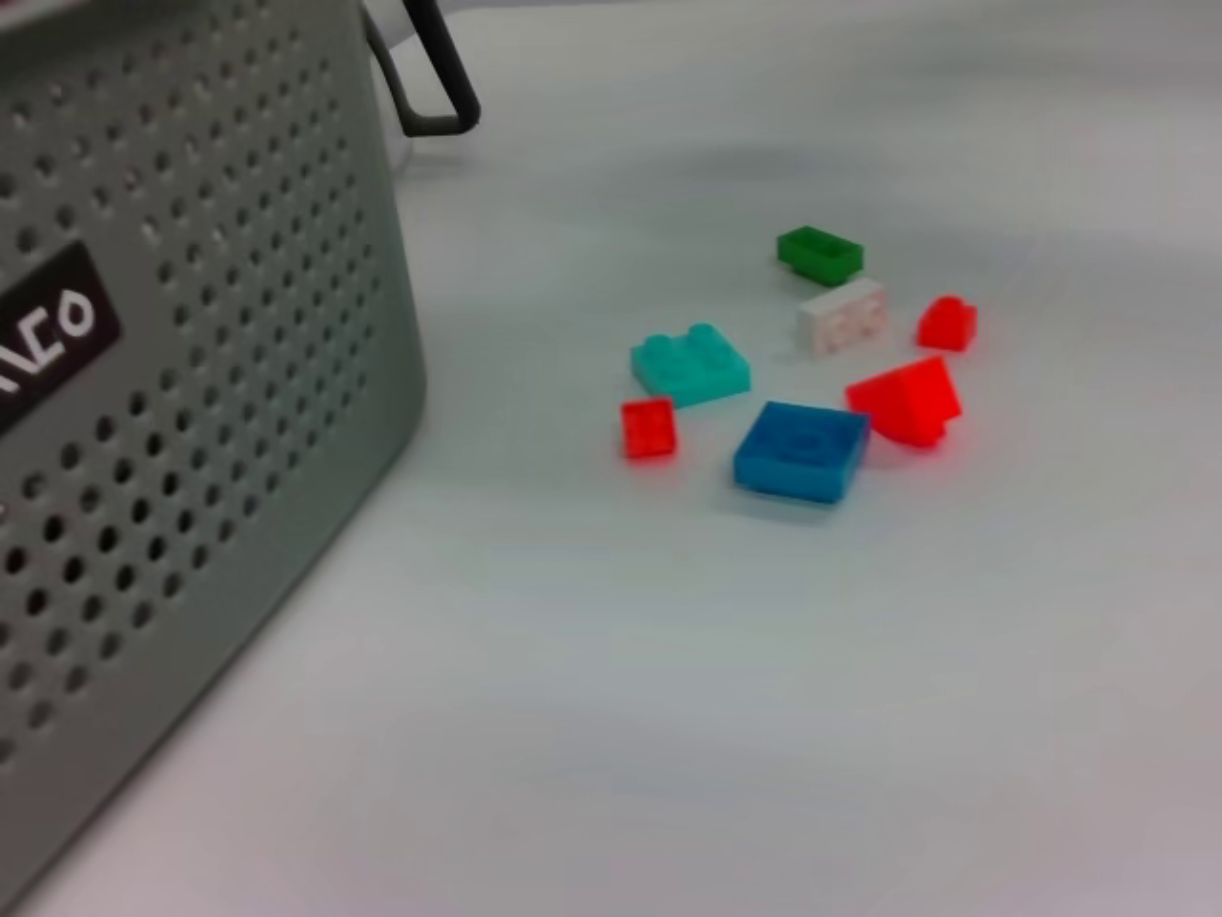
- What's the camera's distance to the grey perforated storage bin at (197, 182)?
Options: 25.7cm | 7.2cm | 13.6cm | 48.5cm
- 25.7cm
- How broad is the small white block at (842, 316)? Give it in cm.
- 1.8cm
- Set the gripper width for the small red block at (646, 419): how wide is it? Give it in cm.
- 1.5cm
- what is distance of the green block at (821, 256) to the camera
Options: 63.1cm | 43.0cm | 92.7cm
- 43.0cm
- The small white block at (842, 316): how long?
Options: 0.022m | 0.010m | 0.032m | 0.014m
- 0.032m
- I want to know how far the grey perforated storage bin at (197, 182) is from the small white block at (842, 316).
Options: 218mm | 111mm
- 218mm
